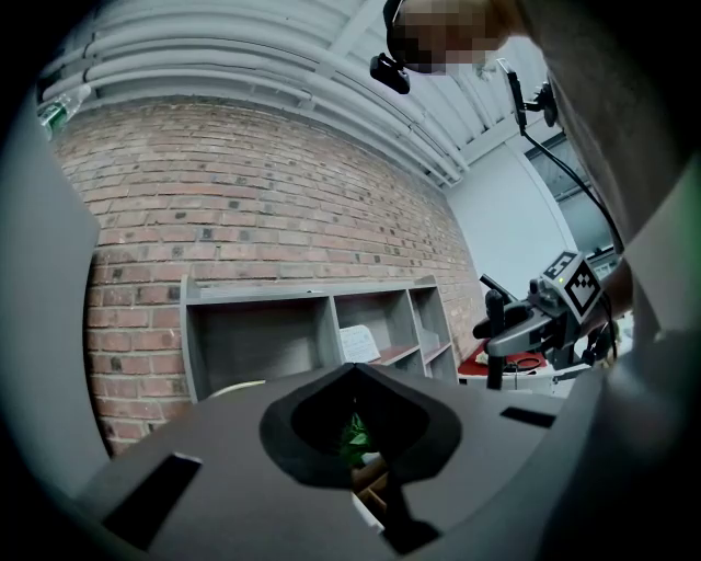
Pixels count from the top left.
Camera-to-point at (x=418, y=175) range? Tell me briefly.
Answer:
The camera depth at the point at (x=418, y=175) is 160.4 centimeters.
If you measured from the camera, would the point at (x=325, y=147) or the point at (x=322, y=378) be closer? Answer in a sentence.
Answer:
Comparing how far the point at (x=325, y=147) and the point at (x=322, y=378) are from the camera, the nearer is the point at (x=322, y=378).
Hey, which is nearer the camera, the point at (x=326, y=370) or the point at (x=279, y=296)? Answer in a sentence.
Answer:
When the point at (x=326, y=370) and the point at (x=279, y=296) are compared by distance to the camera, the closer is the point at (x=326, y=370).
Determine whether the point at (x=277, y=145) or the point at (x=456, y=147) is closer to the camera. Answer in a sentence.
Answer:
Looking at the point at (x=277, y=145) and the point at (x=456, y=147), the camera sits closer to the point at (x=277, y=145).
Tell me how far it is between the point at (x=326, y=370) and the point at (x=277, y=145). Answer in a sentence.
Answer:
The distance separating the point at (x=326, y=370) and the point at (x=277, y=145) is roughly 96.6 centimeters.
